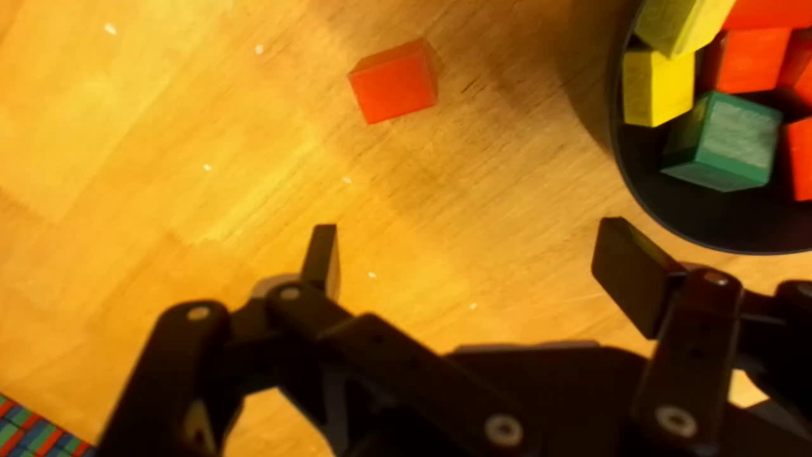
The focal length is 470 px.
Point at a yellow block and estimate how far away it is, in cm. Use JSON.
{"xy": [658, 91], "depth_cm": 21.0}
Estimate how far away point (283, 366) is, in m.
0.106
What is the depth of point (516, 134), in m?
0.261
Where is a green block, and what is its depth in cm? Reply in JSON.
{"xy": [739, 140], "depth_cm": 21.7}
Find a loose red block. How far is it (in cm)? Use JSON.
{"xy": [393, 86], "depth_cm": 22.3}
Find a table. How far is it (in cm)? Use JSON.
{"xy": [158, 209], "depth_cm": 30.9}
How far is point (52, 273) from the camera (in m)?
0.344
